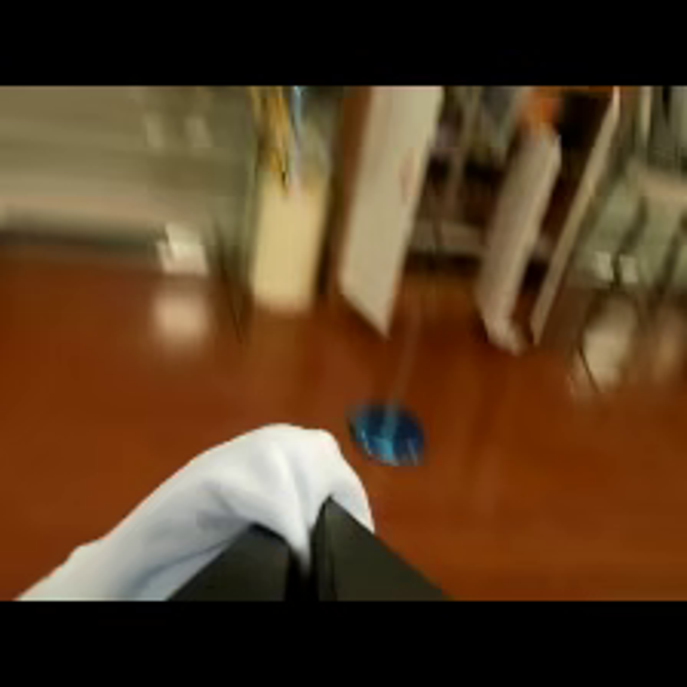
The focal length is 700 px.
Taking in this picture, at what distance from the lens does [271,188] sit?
97.5 cm

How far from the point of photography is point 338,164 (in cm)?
97.5

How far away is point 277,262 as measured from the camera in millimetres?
1041
